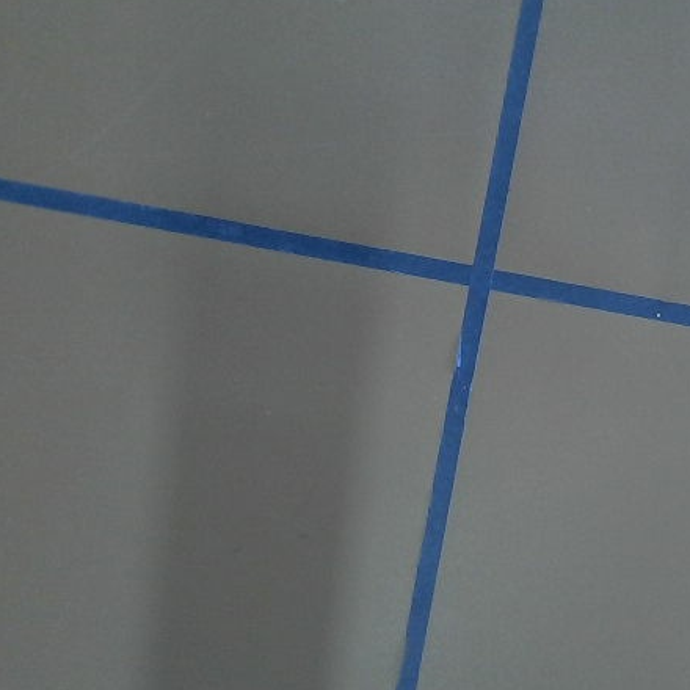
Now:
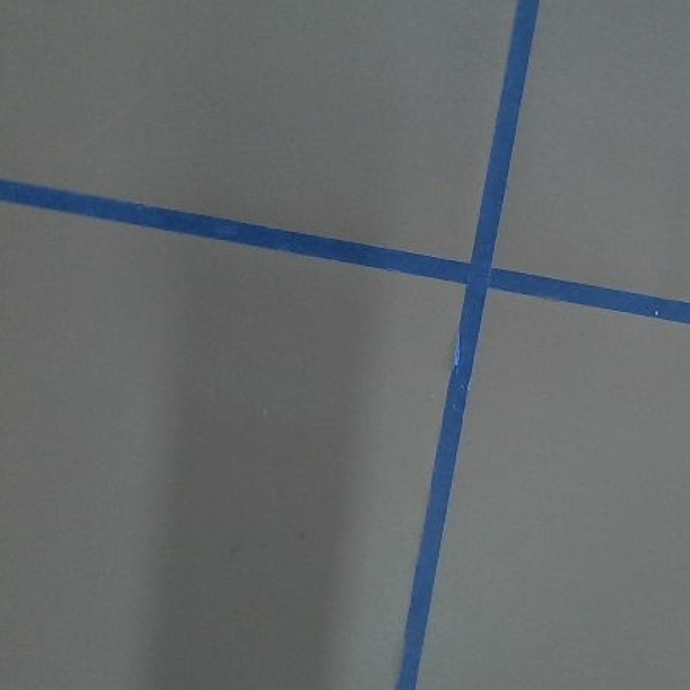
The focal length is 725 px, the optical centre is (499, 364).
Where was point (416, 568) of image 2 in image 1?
[417, 569]
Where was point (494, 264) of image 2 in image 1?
[497, 266]
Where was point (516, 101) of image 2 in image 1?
[519, 103]
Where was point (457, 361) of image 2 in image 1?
[459, 363]
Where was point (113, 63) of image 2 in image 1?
[117, 64]
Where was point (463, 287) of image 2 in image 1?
[465, 289]
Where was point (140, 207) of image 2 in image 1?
[143, 208]
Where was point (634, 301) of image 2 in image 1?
[636, 304]
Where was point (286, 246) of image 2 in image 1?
[289, 248]
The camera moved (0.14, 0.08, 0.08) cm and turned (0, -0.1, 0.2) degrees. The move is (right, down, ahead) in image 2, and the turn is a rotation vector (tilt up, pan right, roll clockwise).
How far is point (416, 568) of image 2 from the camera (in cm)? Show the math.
Same point in image 1: (417, 569)
Lens distortion: small
With the camera's turn undone = (417, 569) rotated by (0, 0.1, -0.2) degrees = (419, 569)
Disparity in x = 419 - 416 = 3 px, too small to triangulate
Depth: about 35.3 cm
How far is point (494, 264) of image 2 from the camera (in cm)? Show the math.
Same point in image 1: (497, 266)
Lens distortion: small
With the camera's turn undone = (497, 266) rotated by (0, 0.1, -0.2) degrees = (498, 266)
Disparity in x = 498 - 494 = 4 px, too small to triangulate
Depth: about 34.5 cm
